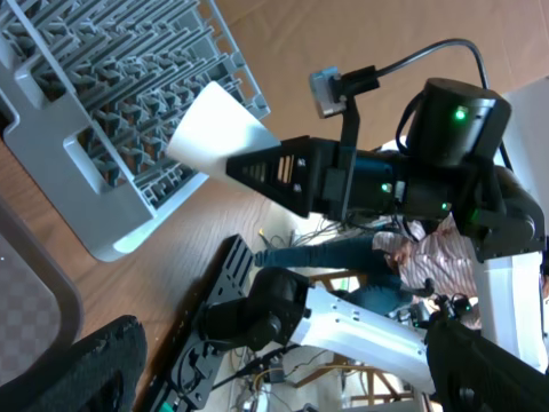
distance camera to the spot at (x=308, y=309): 17.3 in
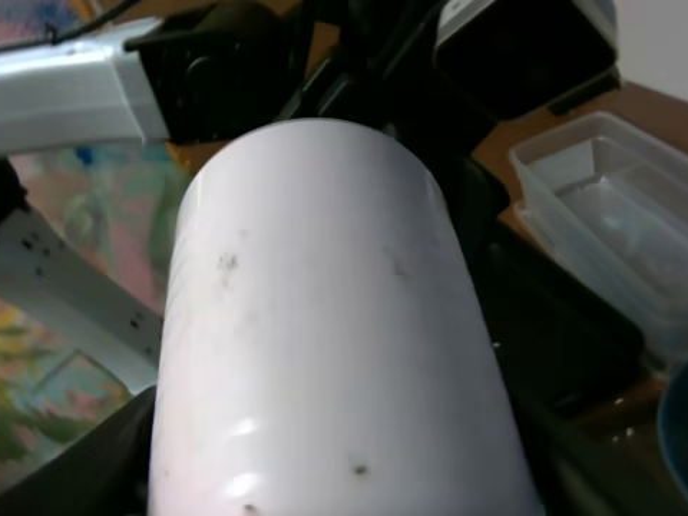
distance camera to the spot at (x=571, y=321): 20.4 in
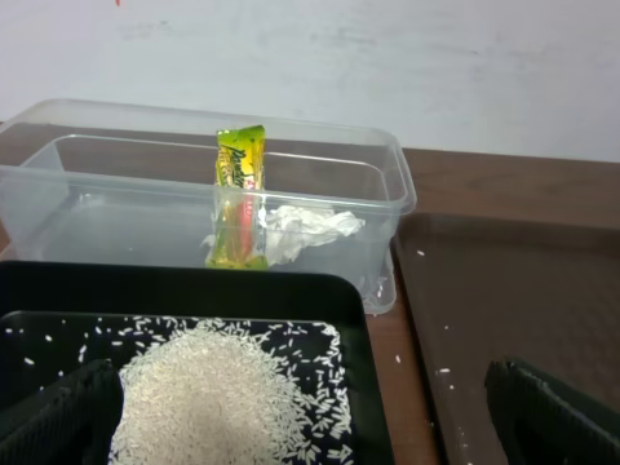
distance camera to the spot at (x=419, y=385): 11.3 in
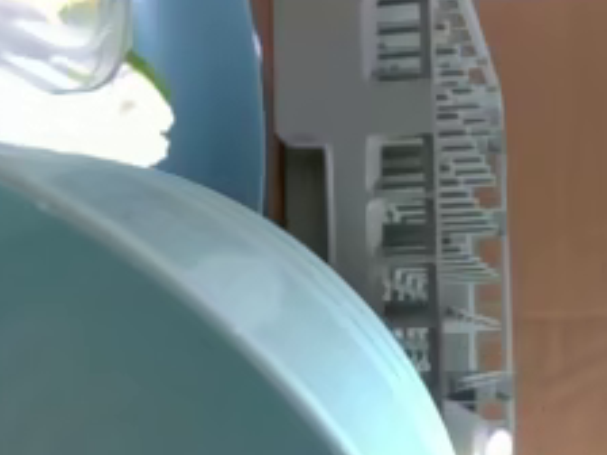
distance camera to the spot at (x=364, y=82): 21.9 in
